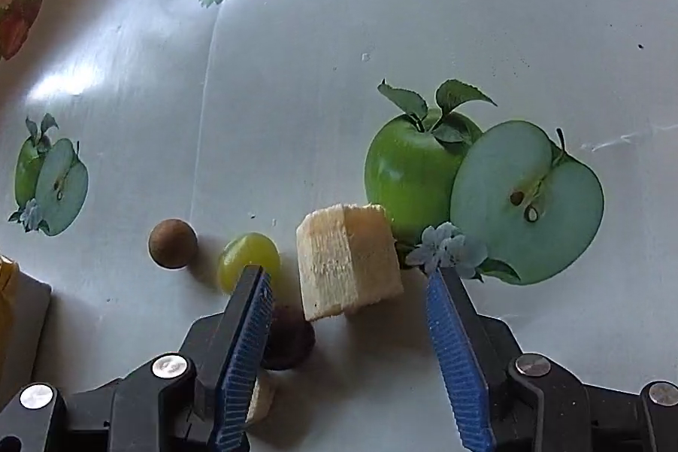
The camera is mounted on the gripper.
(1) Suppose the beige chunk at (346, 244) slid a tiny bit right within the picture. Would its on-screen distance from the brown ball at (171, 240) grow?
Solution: yes
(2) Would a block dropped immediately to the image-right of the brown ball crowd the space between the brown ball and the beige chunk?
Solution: yes
